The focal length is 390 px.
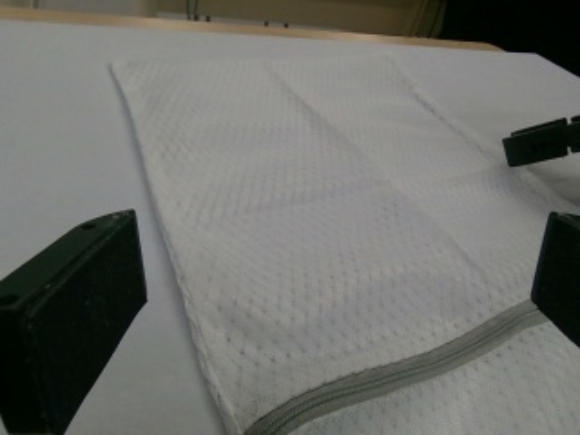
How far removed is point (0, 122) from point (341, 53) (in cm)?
35.3

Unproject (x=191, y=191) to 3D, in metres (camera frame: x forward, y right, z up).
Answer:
(0.249, -0.062, 0.017)

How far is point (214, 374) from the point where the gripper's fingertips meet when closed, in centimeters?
9.2

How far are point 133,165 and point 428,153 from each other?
0.235 metres

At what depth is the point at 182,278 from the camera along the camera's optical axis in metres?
0.201

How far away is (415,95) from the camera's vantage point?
1.371ft

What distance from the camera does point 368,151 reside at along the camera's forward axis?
1.046 ft

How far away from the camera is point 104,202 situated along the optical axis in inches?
9.08

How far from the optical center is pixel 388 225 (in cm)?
25.7

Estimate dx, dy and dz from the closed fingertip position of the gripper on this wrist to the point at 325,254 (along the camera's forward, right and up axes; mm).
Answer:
(116, 9, -14)

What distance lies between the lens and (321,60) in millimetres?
441

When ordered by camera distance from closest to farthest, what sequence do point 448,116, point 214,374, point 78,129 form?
point 214,374 < point 78,129 < point 448,116

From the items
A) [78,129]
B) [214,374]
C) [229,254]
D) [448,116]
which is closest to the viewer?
[214,374]

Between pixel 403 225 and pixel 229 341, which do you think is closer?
pixel 229 341

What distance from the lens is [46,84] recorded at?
311 mm

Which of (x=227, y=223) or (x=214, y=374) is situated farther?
(x=227, y=223)

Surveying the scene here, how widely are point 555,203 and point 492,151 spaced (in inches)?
2.87

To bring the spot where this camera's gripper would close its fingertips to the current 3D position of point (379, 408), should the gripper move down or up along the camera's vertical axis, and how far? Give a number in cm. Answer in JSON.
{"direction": "down", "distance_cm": 7.5}

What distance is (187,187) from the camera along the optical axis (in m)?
0.250

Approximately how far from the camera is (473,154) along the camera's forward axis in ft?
1.132

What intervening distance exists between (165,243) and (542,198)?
0.959 feet

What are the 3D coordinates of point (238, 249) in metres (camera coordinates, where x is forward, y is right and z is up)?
(0.221, -0.029, -0.018)

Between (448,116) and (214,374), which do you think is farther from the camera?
(448,116)

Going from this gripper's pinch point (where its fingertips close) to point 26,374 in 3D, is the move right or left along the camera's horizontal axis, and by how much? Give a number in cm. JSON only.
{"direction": "left", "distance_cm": 5.0}

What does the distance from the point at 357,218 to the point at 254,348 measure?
4.54 inches

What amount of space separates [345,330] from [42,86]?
29.4cm

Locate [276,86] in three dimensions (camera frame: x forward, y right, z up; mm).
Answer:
(374, -13, 125)
